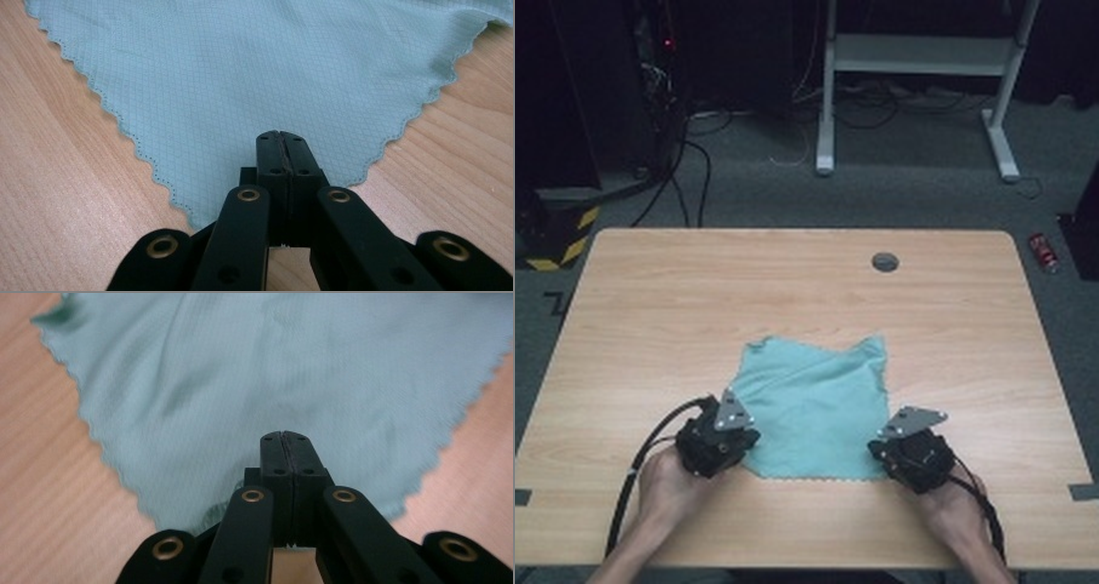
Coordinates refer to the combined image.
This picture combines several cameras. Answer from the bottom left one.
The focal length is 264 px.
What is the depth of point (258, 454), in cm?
12.3
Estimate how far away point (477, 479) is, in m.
0.115
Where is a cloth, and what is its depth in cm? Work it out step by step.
Pixel: (273, 366)
Edges: (79, 413), (463, 413)
Span in the image = 463 − 79 = 384 px
Real span ≈ 19.7 cm
Depth = focal length × real span ÷ span in the image = 264 × 19.7 ÷ 384 = 13.5 cm
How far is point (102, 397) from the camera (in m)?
0.142
